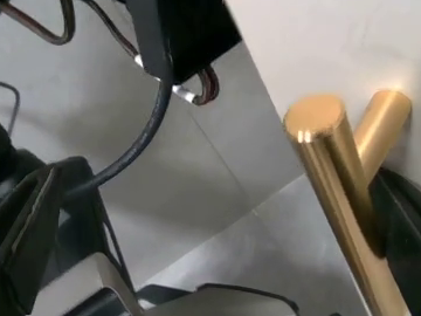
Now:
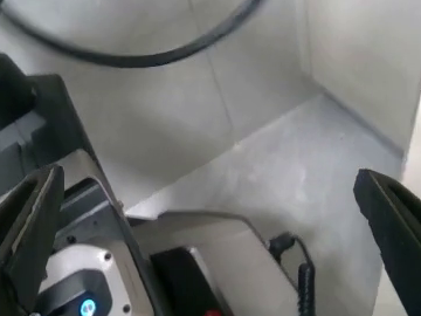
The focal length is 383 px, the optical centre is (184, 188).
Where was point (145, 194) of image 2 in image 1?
[190, 248]
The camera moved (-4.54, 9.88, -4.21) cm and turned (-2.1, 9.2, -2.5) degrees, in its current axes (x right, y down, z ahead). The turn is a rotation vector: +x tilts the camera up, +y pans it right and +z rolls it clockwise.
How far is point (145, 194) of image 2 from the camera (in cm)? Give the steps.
Match in image 1: (190, 248)
Lens distortion: small
With the camera's turn undone = (190, 248) rotated by (2.1, -9.2, 2.5) degrees = (126, 233)
Parallax in y = 233 - 194 = 39 px
Pixels from centre = 233 - 188 = 45 px
Depth = (focal length × move down - pixels from centre × move ahead) / parallax = (383 × 9.88 - 45 × (-4.21)) / 39 = (3784.04 - (-189.45)) / 39 = 3973.49 / 39 = 101.9 cm
